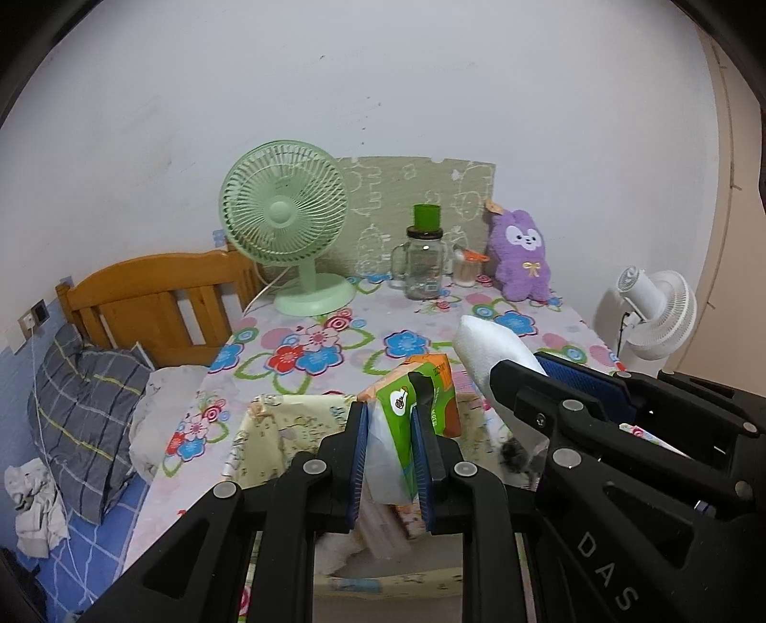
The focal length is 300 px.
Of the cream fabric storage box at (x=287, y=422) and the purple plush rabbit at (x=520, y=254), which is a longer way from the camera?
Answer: the purple plush rabbit
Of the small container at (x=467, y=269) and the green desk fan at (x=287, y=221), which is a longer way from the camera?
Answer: the small container
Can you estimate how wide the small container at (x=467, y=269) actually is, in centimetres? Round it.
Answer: 7cm
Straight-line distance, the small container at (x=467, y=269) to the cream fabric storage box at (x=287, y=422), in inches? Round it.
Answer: 20in
